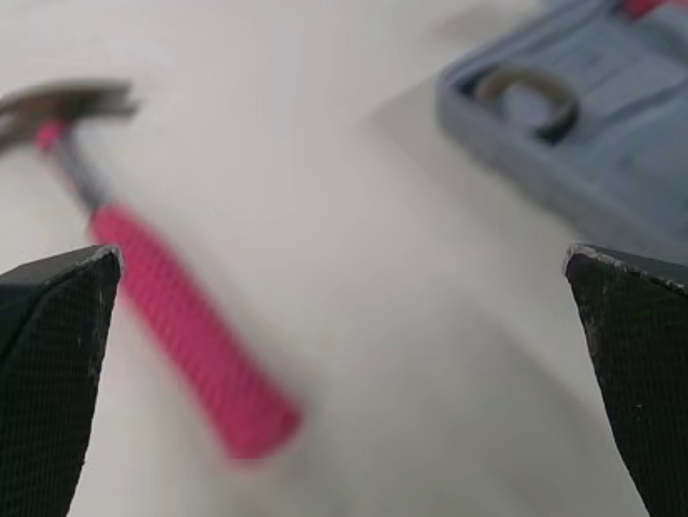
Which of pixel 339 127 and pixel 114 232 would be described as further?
pixel 339 127

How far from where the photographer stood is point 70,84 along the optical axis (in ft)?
0.861

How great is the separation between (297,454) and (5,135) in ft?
0.563

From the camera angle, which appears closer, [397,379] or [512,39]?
[397,379]

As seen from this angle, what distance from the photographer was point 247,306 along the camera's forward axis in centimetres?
21.1

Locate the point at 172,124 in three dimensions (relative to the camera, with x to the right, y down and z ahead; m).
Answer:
(-0.071, -0.055, 0.262)

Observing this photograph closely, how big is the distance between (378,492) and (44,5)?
0.282m

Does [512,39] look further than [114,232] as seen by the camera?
Yes

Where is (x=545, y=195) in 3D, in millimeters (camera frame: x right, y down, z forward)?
(71, -23, 241)

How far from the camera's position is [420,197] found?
0.802 ft

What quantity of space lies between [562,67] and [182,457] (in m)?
0.219

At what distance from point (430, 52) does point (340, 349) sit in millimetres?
160

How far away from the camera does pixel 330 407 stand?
0.630 ft

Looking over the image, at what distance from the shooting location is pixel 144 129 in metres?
0.259

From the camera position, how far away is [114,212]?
21.5 cm

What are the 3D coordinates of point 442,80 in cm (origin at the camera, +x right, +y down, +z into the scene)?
(3.8, -7.0, 26.0)

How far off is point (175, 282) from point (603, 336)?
0.136 m

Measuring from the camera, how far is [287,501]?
175 millimetres

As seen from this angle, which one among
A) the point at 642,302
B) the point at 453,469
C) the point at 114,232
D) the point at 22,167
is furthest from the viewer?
the point at 22,167

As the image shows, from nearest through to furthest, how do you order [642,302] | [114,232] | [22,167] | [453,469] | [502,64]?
[642,302] < [453,469] < [114,232] < [22,167] < [502,64]

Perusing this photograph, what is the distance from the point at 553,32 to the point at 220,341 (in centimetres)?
20.6

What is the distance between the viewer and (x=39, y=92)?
25.0cm

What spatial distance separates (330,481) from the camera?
179 millimetres
